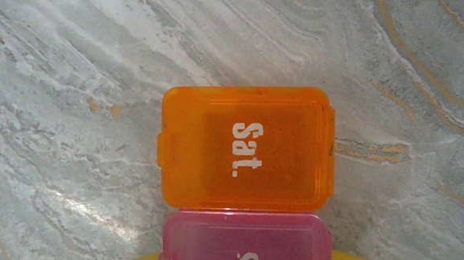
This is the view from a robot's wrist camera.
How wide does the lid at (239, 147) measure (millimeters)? 28 mm or so.
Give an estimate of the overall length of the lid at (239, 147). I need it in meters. 0.041 m end to end.
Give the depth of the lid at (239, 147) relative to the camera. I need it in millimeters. 72 mm, roughly.
